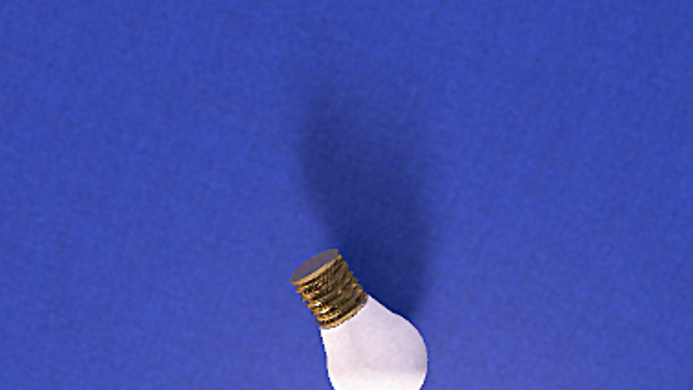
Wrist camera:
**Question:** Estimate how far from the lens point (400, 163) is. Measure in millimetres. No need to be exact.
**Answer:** Maybe 238 millimetres.

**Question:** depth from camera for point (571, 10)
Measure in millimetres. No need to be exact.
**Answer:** I'd say 219 millimetres.

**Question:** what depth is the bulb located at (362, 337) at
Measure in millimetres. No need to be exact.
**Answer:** It's roughly 230 millimetres from the lens.

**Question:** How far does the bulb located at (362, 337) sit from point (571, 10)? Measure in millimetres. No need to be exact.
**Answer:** Straight line: 107 millimetres.

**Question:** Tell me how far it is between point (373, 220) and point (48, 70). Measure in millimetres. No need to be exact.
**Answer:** Looks like 102 millimetres.

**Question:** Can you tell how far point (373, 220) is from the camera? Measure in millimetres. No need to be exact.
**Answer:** Looks like 245 millimetres.

